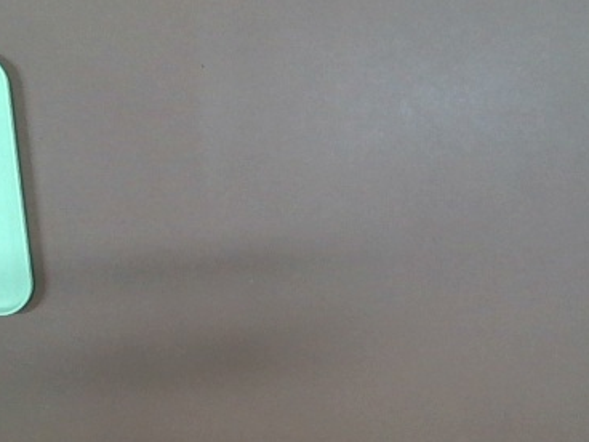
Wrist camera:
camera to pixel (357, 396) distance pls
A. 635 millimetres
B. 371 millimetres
A. 635 millimetres
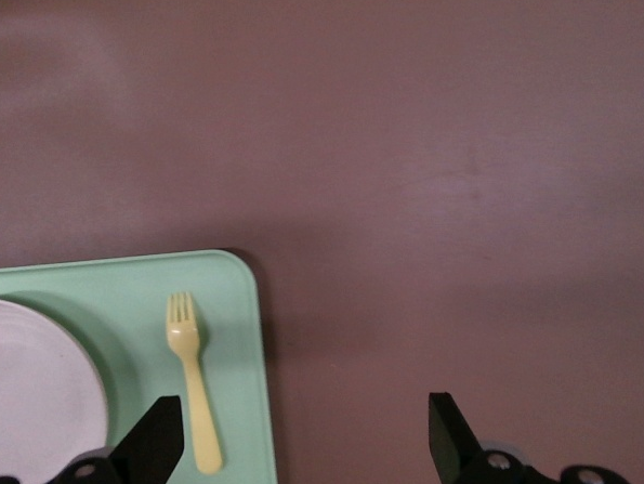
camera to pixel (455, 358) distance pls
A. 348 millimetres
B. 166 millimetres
A. 348 millimetres
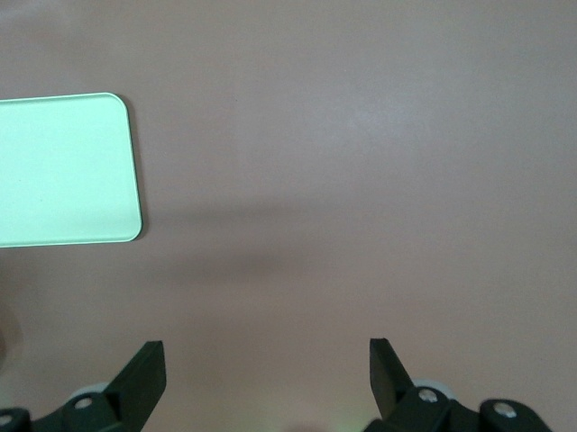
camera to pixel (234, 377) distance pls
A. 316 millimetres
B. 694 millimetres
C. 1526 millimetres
B. 694 millimetres
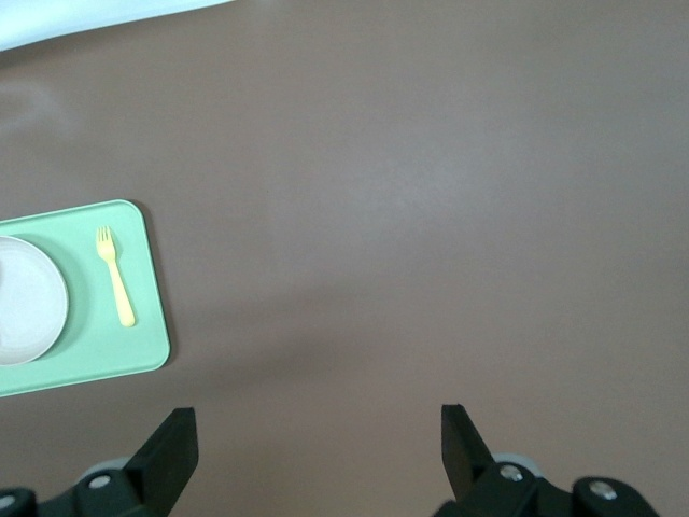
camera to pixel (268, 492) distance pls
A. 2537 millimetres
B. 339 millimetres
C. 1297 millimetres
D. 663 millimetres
D. 663 millimetres
